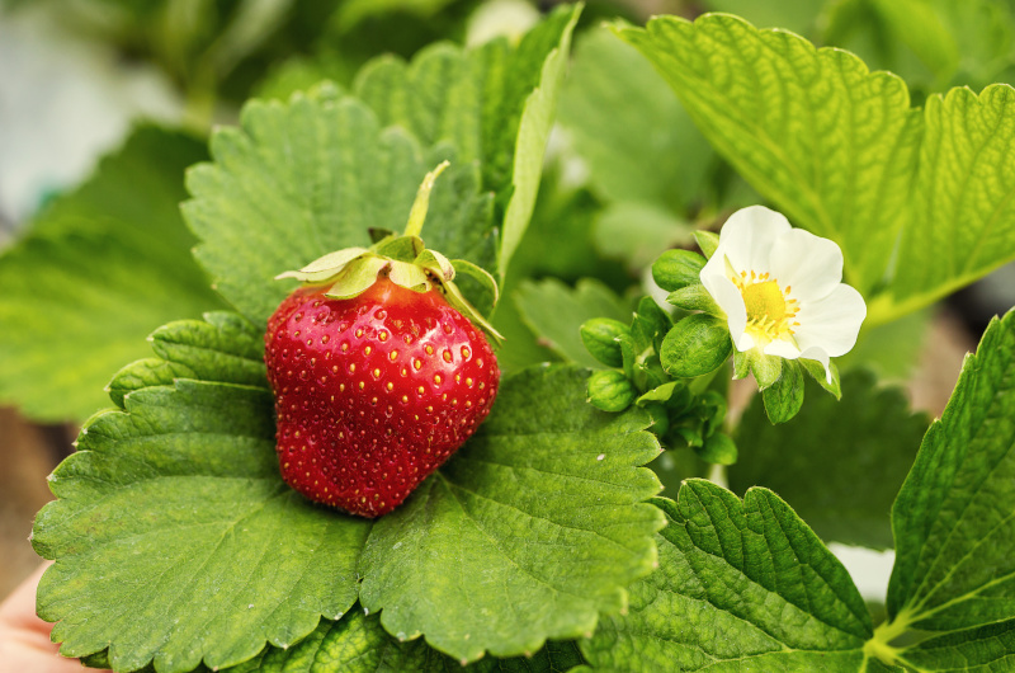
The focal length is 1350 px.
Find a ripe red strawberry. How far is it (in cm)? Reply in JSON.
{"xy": [378, 371], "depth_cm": 18.8}
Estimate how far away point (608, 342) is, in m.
0.194
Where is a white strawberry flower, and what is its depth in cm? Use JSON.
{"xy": [783, 288], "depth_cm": 18.9}
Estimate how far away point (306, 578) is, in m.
0.189
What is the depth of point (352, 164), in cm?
22.2
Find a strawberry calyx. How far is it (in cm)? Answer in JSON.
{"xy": [400, 266], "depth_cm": 19.1}
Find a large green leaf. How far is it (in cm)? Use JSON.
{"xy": [292, 563], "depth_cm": 19.1}
